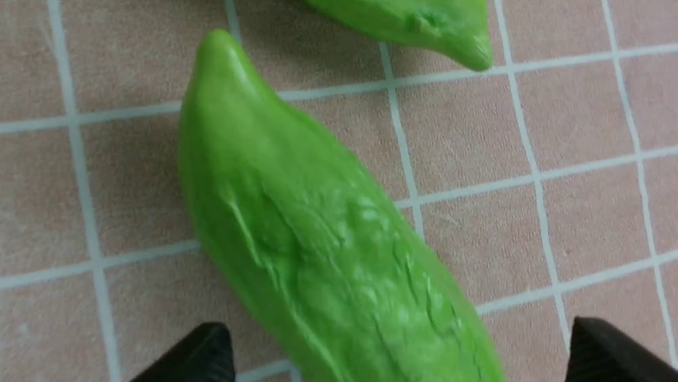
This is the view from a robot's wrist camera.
Query: Determine whether pixel column 166, row 307 is positioned at a distance of less than 40 centimetres from the camera. True or false?
Result: true
Query: Work out how far pixel column 265, row 367 is from the camera's viewpoint. Use cm.
Result: roughly 18.5 centimetres
Query: Work out whether pixel column 554, row 133 or pixel column 338, row 321 is the more distant one.
Result: pixel column 554, row 133
